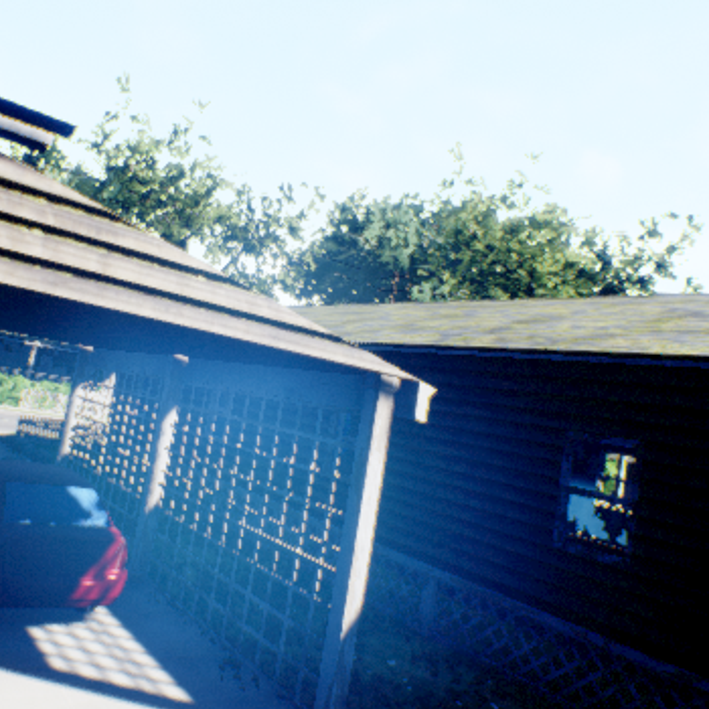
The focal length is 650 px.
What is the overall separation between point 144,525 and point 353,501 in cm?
492

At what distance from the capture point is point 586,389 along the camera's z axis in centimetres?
963

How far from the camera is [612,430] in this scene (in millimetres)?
9273

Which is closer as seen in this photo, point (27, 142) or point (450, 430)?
point (27, 142)

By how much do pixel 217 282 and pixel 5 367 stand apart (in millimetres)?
49450

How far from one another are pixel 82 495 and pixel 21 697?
310 centimetres

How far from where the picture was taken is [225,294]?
5369 millimetres

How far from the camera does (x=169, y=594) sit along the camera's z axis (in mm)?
9457

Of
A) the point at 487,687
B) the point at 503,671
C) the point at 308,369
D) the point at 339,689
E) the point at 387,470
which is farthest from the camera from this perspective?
the point at 387,470

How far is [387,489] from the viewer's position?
11949 millimetres

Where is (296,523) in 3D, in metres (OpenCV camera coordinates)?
(-1.30, 3.53, 13.75)

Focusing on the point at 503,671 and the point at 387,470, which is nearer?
the point at 503,671

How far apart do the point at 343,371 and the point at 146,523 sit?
16.2 feet

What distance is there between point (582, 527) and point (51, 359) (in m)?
48.3

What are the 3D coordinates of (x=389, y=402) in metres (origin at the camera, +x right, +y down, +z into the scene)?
(0.32, 0.48, 6.92)

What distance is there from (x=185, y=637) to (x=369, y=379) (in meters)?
4.44

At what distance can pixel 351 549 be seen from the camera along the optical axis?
6.70 meters

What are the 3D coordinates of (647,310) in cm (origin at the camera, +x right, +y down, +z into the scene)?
(482, -77, 1189)

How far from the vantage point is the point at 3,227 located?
13.6ft

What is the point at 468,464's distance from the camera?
1080cm

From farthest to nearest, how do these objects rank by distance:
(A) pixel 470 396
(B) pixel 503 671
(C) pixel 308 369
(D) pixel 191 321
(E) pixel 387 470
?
1. (E) pixel 387 470
2. (A) pixel 470 396
3. (B) pixel 503 671
4. (C) pixel 308 369
5. (D) pixel 191 321

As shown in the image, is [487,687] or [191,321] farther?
[487,687]

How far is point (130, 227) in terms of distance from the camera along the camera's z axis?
4771 millimetres
